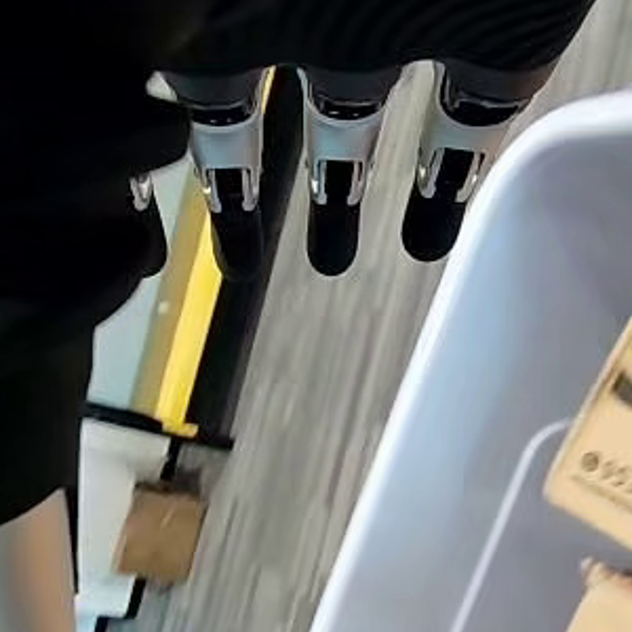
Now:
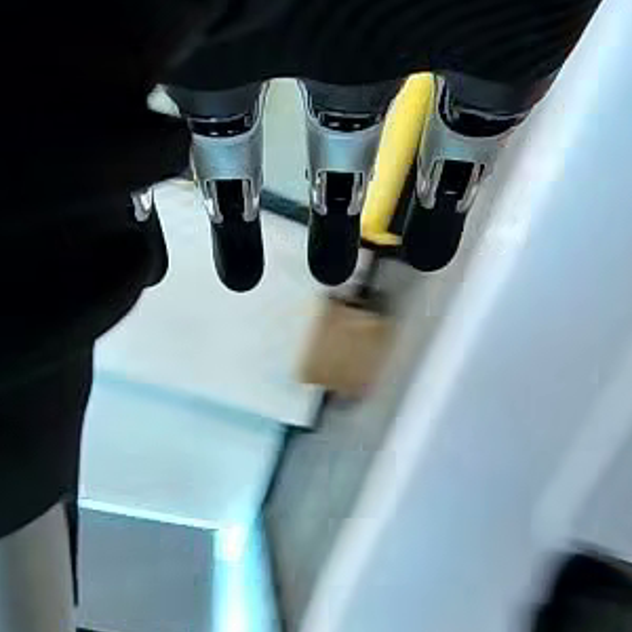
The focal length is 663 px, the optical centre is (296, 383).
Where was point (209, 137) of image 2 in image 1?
on the gripper
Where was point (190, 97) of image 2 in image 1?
on the gripper
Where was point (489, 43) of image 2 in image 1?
on the gripper
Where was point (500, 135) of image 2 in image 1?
on the gripper
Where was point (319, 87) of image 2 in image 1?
on the gripper
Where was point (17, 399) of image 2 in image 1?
on the gripper
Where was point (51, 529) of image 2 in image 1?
on the gripper
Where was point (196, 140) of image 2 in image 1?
on the gripper
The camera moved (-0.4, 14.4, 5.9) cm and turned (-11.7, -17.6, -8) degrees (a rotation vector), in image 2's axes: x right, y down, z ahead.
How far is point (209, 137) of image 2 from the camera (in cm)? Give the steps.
In image 1: it moves with the camera, so can't triangulate
Estimated depth ~ 14.7 cm
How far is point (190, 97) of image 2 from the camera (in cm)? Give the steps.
In image 1: it moves with the camera, so can't triangulate
Estimated depth ~ 12.8 cm
